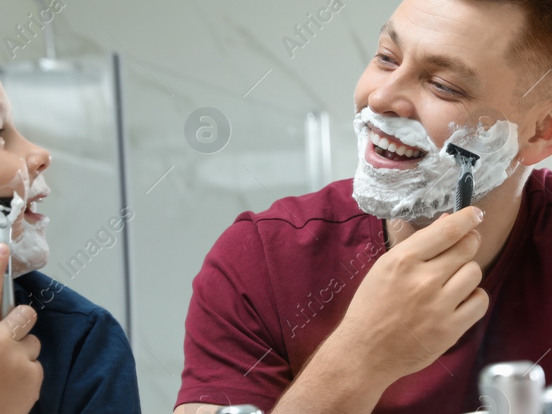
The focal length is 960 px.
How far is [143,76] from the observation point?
2.71 ft

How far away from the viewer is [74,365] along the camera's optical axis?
72 cm

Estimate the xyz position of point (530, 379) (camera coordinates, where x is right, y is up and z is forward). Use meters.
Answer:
(0.16, -0.11, 0.57)

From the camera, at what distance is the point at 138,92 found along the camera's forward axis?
846 mm

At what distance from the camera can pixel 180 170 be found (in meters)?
0.81

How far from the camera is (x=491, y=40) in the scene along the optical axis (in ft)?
2.24

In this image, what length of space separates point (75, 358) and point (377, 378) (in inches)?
9.1

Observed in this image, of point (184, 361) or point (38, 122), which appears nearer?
point (184, 361)

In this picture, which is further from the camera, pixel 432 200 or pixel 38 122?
pixel 38 122

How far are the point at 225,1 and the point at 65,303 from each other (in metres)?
0.25

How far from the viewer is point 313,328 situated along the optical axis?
0.68m

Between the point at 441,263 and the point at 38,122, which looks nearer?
the point at 441,263

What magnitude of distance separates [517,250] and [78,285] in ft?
1.08

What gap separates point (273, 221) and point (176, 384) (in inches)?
5.5

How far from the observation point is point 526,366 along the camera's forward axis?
1.93ft

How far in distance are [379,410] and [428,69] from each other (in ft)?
0.79

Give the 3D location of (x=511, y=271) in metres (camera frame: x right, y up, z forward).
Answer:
(0.16, -0.04, 0.66)

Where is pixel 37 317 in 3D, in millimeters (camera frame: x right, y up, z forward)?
(-174, -81, 712)

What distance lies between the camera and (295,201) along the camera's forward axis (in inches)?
28.8

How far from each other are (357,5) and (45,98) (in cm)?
32

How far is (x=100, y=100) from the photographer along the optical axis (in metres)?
0.91
